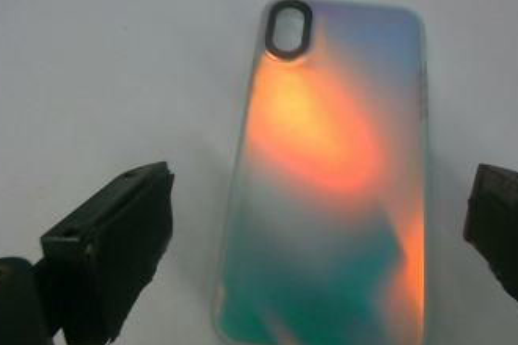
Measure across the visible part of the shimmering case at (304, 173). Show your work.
True span ≈ 7.3 cm
Opposite edges: (234, 172), (426, 175)
Apparent span = sqrt((426 - 234)^2 + (175 - 172)^2) = 192 px
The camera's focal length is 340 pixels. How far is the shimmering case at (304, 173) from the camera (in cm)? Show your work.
Distance from the camera = focal length * true span / apparent span = 340 * 7.3 / 192 = 12.9 cm
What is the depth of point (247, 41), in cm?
15.9
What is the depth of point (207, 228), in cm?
13.2
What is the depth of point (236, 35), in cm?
16.0
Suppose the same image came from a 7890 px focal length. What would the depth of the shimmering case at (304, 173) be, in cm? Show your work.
Distance from the camera = focal length * true span / apparent span = 7890 * 7.3 / 192 = 300.0 cm
